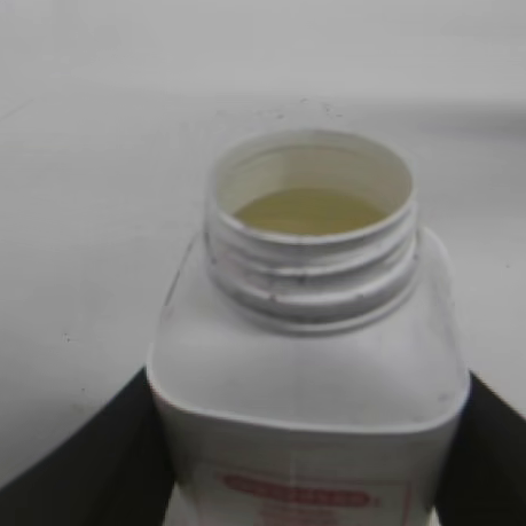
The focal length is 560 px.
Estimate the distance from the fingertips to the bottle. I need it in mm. 31
